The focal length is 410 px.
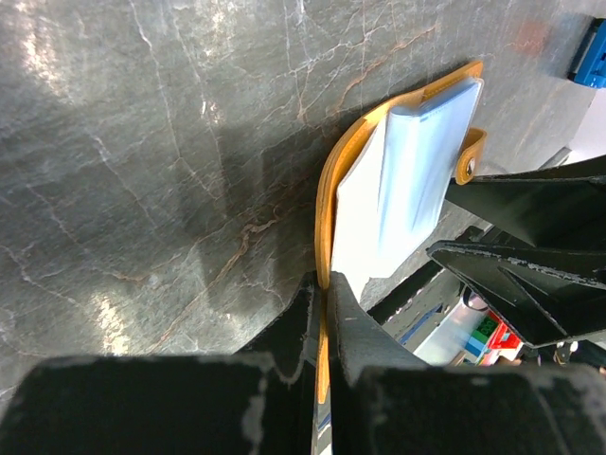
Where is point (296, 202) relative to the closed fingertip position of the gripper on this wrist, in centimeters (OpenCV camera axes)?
(-1.0, -2.8, 0.3)

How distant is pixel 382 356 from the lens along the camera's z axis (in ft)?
0.244

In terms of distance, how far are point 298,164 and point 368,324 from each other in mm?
68

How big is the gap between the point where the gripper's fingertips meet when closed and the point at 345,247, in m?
0.020

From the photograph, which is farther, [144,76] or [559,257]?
[559,257]

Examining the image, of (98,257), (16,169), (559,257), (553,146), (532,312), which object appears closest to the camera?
(16,169)

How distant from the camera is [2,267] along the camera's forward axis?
87mm

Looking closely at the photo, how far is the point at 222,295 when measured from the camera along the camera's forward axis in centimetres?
14.5

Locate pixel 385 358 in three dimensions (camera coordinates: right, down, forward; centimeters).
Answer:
(1.5, 2.4, 7.3)

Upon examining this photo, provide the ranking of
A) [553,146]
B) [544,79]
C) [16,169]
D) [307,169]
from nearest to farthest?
[16,169], [307,169], [544,79], [553,146]

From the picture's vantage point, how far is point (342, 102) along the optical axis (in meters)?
0.143

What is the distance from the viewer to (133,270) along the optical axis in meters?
0.112

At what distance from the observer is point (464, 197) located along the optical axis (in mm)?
235

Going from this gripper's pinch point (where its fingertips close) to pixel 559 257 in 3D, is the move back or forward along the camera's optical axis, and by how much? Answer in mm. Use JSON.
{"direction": "forward", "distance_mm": 33}

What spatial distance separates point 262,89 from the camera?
0.115 meters

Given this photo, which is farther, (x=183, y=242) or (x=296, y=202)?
(x=296, y=202)

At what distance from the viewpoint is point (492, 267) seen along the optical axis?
8.04 inches

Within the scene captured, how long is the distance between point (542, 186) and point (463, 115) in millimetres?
67

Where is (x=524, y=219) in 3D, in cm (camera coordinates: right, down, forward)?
(13.0, -0.5, 23.2)

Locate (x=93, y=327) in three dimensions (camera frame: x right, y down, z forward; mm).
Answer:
(-55, 26, 112)

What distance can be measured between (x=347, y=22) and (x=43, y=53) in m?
0.085

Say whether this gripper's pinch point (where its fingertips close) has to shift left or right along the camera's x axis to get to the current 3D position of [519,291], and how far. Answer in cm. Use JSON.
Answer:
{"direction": "right", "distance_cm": 10.7}

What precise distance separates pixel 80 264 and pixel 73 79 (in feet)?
0.141

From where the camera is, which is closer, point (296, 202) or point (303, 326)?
point (303, 326)

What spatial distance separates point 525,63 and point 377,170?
0.598ft

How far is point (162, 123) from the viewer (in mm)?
98

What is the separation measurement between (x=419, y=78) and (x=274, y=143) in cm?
8.5
